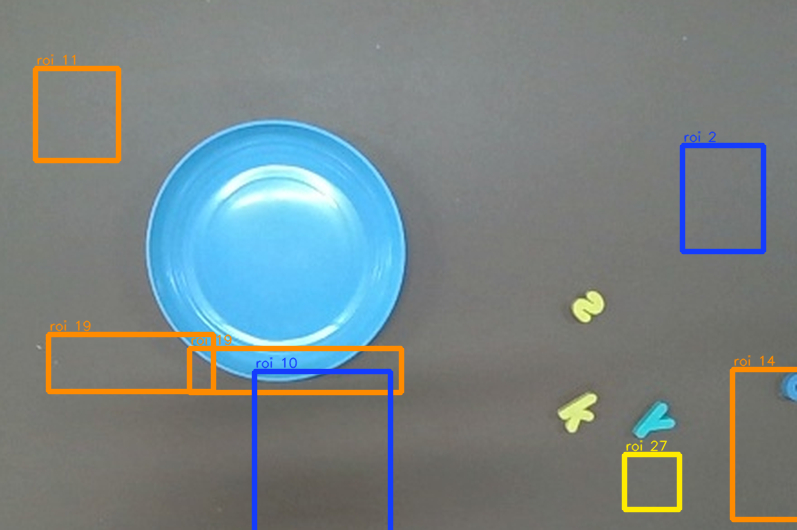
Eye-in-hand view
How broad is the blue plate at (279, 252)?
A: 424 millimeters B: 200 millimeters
B: 200 millimeters
